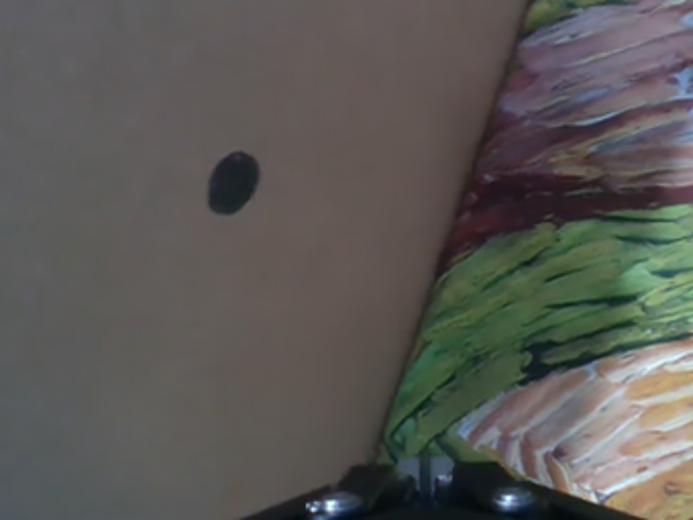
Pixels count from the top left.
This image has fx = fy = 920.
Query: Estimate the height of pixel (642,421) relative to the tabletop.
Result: approximately 0.0 cm
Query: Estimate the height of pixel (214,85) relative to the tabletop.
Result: approximately 14.8 cm
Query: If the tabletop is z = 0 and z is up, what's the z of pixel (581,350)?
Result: approximately 0.0 cm
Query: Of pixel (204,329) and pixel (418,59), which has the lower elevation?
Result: pixel (418,59)
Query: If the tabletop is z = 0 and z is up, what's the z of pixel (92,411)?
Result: approximately 15.3 cm
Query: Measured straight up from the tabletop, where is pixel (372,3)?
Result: approximately 9.4 cm
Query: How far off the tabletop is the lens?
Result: approximately 42.5 cm
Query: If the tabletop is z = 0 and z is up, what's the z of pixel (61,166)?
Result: approximately 18.7 cm
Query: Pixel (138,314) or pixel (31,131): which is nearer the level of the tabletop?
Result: pixel (138,314)
